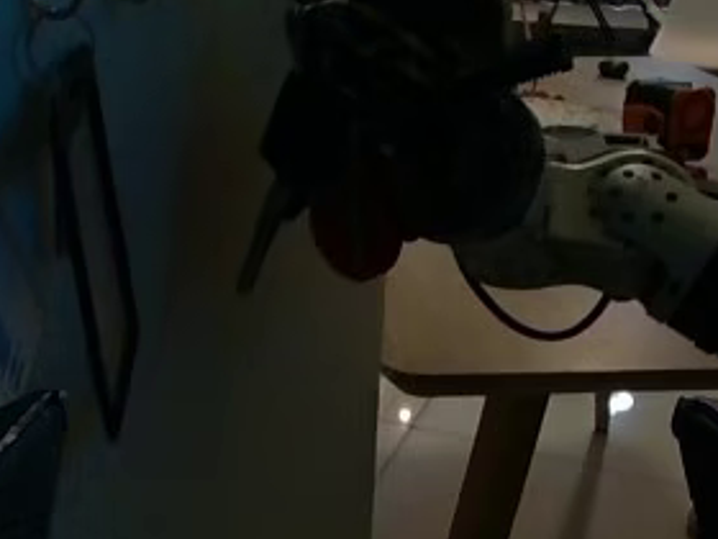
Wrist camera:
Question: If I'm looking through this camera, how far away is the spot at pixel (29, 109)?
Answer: about 11 in

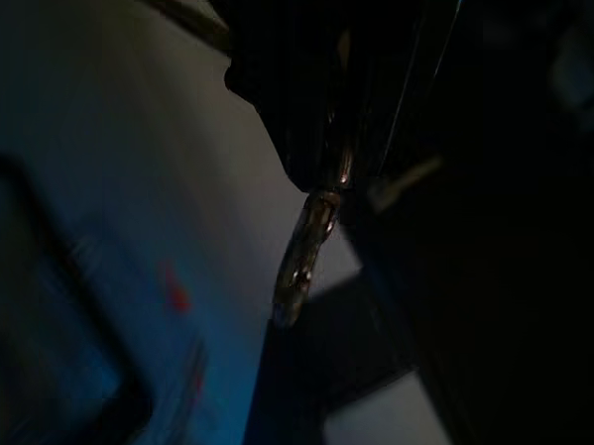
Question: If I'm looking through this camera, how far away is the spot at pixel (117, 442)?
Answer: about 5 in

